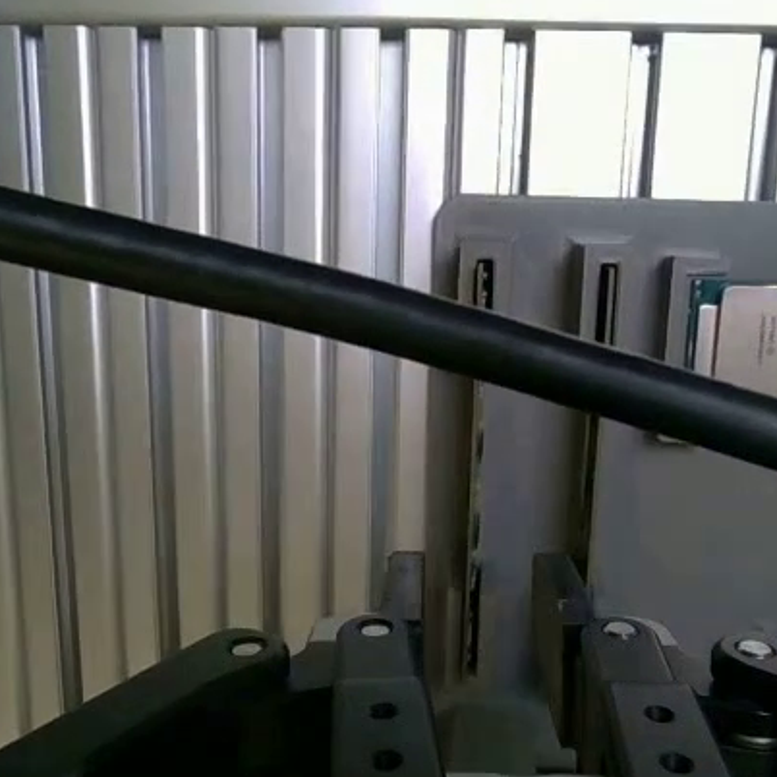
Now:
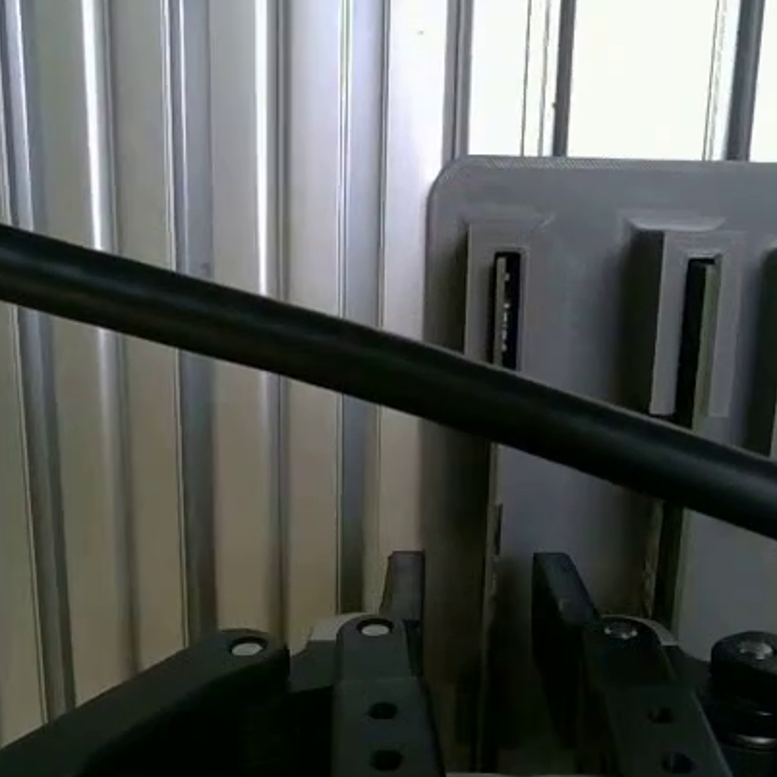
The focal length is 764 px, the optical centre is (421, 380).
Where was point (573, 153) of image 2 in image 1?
[532, 193]
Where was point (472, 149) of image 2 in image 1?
[463, 191]
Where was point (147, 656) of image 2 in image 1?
[236, 548]
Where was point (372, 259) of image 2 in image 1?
[395, 266]
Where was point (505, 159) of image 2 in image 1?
[486, 196]
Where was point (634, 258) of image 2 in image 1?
[571, 264]
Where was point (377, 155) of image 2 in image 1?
[399, 195]
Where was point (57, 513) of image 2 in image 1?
[172, 446]
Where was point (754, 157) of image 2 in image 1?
[654, 196]
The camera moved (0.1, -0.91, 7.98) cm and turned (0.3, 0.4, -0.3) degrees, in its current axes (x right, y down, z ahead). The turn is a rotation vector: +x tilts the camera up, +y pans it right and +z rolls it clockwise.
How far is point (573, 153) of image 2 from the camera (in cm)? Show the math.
Same point in image 1: (532, 193)
Lens distortion: small
With the camera's turn undone = (532, 193) rotated by (-0.3, -0.4, 0.3) degrees = (527, 198)
Shift in x = 527 - 573 = -46 px
Pixels from centre = 527 - 421 = 106 px
Depth = (focal length × move right - pixels from centre × move ahead) / shift = (764 × 0.1 - 106 × 7.98) / (-46) = (76.4 - 845.88) / (-46) = -769.48 / (-46) = 16.7 cm
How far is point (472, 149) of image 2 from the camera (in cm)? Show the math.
Same point in image 1: (463, 191)
Lens distortion: small
With the camera's turn undone = (463, 191) rotated by (-0.3, -0.4, 0.3) degrees = (459, 196)
Shift in y = 196 - 149 = 47 px
Pixels from centre = 196 - 380 = -184 px
Depth = (focal length × move down - pixels from centre × move ahead) / shift = (764 × (-0.91) - (-184) × 7.98) / 47 = (-695.24 - (-1468.32)) / 47 = 773.08 / 47 = 16.4 cm
